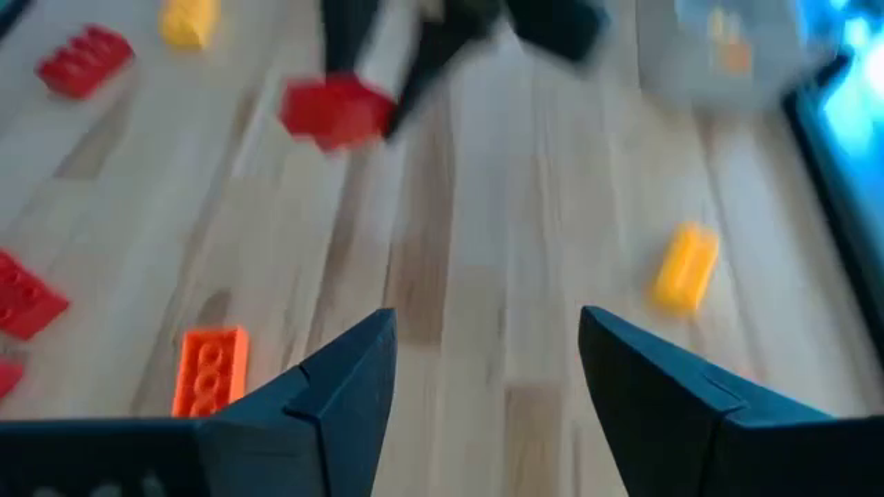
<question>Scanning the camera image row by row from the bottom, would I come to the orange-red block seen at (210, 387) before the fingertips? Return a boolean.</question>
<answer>True</answer>
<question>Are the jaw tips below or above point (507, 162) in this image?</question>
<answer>Below</answer>
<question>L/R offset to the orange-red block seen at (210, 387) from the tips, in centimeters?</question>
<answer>15.2 cm to the left</answer>
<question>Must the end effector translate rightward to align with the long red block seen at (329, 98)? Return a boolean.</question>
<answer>False</answer>
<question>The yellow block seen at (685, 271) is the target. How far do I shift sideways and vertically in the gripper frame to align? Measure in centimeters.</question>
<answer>16.0 cm to the right, 7.3 cm down</answer>
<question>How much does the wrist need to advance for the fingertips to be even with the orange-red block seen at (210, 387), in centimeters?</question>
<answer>Approx. 12.0 cm</answer>
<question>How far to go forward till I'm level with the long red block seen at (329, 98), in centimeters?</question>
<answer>Approx. 10.7 cm</answer>
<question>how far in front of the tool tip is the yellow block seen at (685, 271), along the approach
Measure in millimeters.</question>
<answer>Approx. 203 mm</answer>
